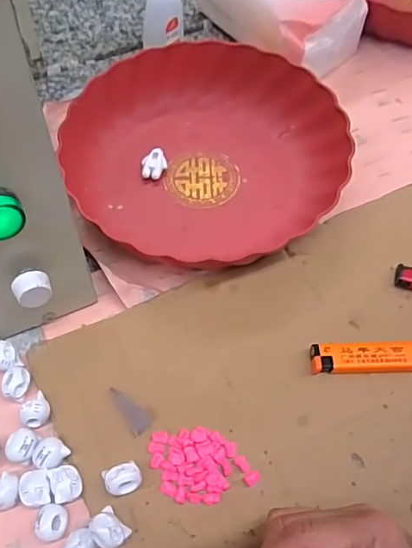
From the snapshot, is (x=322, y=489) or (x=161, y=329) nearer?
(x=322, y=489)

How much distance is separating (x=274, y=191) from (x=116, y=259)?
15.6 centimetres

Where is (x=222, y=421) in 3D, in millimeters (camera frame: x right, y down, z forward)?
(12, 112, 360)

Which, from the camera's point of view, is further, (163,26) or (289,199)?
(163,26)

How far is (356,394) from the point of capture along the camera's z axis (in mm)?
380

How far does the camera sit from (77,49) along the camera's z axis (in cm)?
59.3

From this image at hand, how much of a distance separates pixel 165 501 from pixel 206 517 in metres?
0.03

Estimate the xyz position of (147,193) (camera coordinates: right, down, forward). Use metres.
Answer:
(-0.056, -0.070, 0.481)

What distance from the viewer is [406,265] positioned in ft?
1.45

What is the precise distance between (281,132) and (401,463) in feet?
1.07

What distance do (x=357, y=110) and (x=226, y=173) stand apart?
15.5 centimetres

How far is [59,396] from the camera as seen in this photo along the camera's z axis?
0.36 m

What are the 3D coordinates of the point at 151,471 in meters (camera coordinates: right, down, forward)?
(-0.039, 0.141, 0.331)

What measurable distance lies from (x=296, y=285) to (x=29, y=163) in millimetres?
240

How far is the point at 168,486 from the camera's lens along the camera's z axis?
32.6 cm

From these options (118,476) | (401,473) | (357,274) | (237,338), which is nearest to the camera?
(118,476)

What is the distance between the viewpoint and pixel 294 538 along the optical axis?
0.26 meters

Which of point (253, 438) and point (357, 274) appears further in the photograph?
point (357, 274)

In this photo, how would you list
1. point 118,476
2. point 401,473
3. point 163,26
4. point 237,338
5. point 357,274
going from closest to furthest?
point 118,476
point 401,473
point 237,338
point 357,274
point 163,26

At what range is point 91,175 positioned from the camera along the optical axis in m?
0.48

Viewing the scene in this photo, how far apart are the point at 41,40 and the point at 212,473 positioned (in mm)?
507

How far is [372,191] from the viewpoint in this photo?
0.49 meters

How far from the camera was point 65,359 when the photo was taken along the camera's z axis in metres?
0.38
